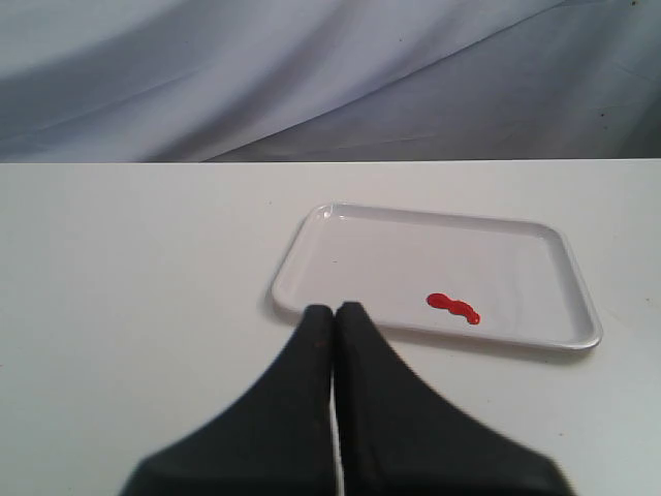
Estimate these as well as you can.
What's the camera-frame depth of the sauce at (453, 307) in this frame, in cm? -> 43.0 centimetres, roughly.
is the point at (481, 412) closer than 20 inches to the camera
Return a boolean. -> true
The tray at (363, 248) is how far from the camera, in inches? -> Close to 20.1 inches.
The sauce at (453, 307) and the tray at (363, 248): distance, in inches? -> Approximately 4.6 inches.
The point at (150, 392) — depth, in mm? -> Roughly 358 millimetres from the viewpoint.
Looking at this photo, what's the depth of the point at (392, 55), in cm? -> Roughly 104.5 centimetres.
